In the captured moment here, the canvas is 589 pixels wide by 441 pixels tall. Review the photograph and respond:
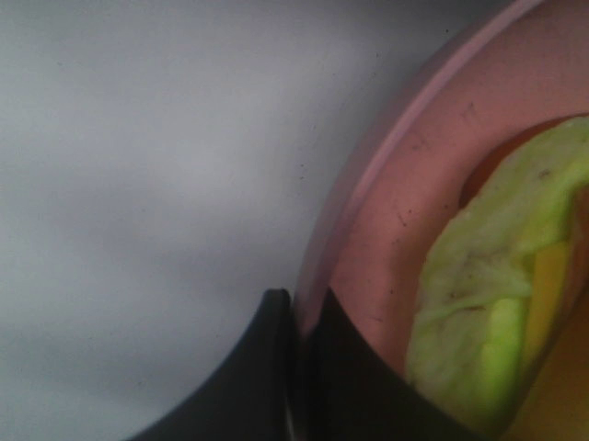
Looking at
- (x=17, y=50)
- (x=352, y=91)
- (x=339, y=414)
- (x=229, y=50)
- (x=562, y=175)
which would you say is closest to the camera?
(x=339, y=414)

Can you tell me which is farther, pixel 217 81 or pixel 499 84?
pixel 217 81

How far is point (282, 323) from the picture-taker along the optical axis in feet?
0.315

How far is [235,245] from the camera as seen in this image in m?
0.218

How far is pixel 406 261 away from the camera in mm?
130

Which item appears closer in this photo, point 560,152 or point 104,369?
point 560,152

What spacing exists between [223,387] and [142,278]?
14.5cm

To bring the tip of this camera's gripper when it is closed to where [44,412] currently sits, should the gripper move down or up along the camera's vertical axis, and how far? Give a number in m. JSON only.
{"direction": "down", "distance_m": 0.063}

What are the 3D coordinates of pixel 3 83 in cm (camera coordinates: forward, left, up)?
(16.9, 10.6, 4.4)

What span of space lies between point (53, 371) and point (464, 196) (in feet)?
0.613

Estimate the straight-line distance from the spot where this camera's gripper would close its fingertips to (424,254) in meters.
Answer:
0.042

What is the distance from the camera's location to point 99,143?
0.610 feet

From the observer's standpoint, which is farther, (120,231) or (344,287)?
(120,231)

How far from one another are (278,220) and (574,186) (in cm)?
13.1

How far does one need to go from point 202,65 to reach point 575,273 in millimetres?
151

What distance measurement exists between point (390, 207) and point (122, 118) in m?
0.119

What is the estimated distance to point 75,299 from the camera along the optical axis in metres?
0.199

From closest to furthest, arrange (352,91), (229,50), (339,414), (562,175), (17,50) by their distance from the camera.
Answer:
(339,414)
(562,175)
(17,50)
(229,50)
(352,91)

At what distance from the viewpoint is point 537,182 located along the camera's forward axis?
119 millimetres

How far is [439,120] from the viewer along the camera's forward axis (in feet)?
0.389

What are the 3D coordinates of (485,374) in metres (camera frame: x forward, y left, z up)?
(0.117, -0.048, -0.043)

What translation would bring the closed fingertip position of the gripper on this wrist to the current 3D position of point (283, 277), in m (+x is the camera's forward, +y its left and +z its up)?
(0.111, 0.005, -0.006)

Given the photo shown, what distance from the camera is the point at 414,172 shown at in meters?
0.122

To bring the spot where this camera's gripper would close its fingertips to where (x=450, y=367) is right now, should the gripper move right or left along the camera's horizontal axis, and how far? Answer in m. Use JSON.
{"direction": "right", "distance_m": 0.041}

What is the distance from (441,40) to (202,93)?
0.386 ft

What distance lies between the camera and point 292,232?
0.226 meters

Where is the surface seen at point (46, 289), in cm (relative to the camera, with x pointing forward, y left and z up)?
(19.3, 10.3, -3.7)
